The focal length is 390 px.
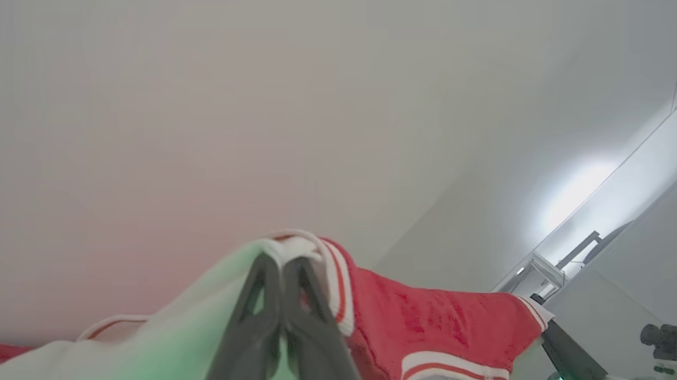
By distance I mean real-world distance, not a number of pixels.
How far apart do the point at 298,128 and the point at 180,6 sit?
135 millimetres

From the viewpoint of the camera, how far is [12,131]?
202mm

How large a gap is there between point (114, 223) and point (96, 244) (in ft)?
0.080

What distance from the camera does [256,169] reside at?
0.327 meters

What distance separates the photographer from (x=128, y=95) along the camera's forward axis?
9.07 inches

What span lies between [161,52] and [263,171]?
0.133 m

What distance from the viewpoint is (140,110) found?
24.0cm

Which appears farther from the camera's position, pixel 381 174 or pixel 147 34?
pixel 381 174

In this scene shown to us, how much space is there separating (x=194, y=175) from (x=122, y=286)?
0.421 feet

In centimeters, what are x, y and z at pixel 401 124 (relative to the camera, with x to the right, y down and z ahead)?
(6.2, -6.6, 40.8)

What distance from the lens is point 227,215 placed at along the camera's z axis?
0.338 meters

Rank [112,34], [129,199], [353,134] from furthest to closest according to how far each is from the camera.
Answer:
[353,134], [129,199], [112,34]

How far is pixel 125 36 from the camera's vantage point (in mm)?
211

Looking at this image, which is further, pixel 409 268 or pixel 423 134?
pixel 409 268

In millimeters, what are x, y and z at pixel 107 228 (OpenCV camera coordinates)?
(-178, 30, 278)

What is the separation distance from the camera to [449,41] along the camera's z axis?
38.2cm

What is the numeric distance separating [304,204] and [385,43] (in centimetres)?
16.5

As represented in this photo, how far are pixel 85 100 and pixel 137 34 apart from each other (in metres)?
0.051

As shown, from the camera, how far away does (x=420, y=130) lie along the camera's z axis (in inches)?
16.96

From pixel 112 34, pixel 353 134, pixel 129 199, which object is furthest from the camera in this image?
pixel 353 134

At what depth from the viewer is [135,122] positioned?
242 millimetres

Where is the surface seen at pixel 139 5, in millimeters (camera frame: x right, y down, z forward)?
(-112, -105, 207)

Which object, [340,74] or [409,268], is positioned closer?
[340,74]
